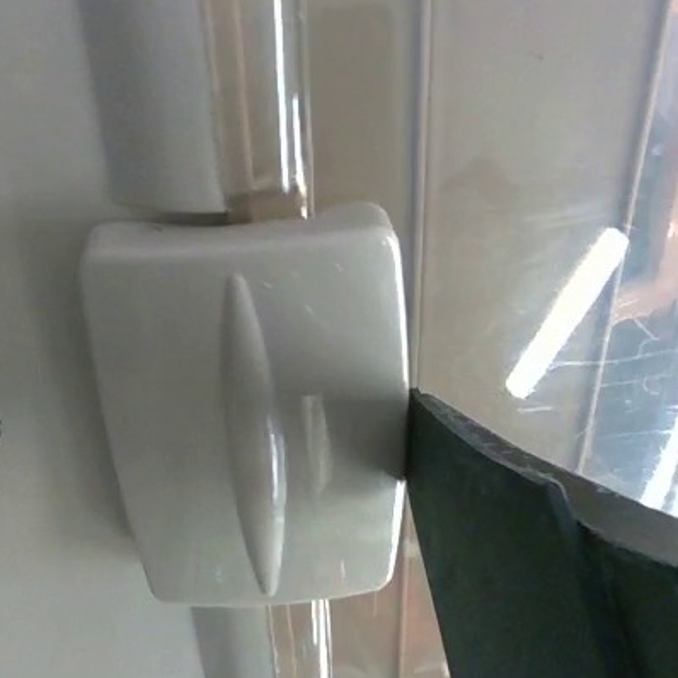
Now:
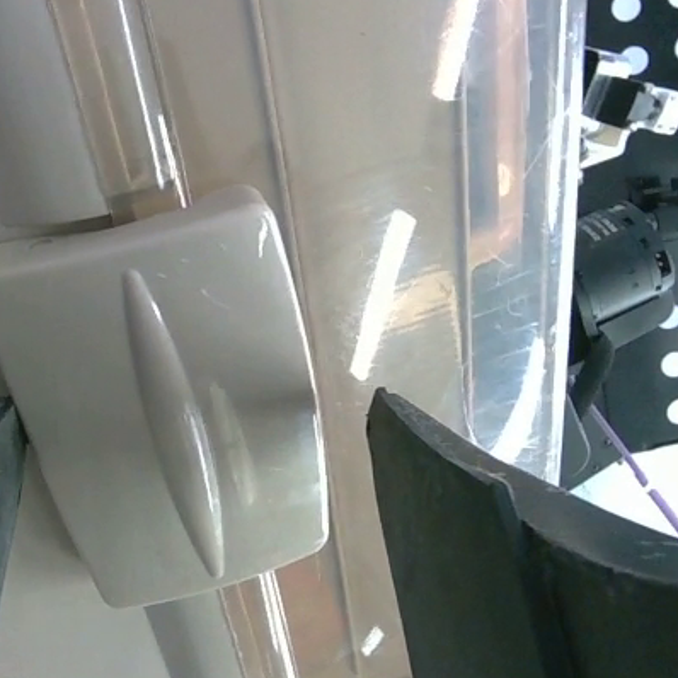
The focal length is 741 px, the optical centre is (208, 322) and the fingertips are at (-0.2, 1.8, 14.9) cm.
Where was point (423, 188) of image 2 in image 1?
[578, 220]
